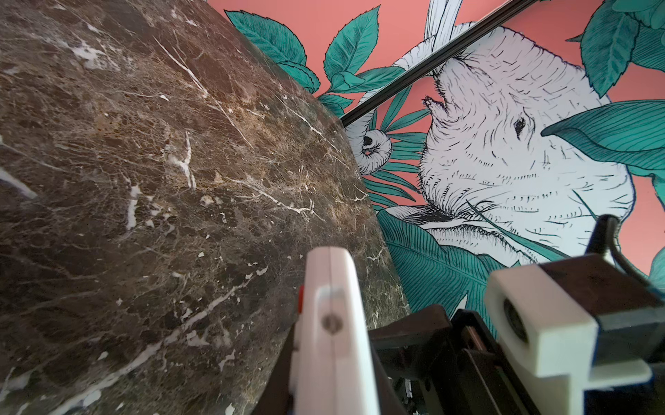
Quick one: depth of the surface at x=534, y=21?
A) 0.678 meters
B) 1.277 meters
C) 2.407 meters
A

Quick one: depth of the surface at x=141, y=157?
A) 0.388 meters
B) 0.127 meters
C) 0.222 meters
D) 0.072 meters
C

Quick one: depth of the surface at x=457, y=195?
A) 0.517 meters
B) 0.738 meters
B

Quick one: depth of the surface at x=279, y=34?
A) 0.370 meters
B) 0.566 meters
B

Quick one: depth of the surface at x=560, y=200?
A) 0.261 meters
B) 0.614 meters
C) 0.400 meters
B

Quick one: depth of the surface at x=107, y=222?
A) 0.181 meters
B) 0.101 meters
A

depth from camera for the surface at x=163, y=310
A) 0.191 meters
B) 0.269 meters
A

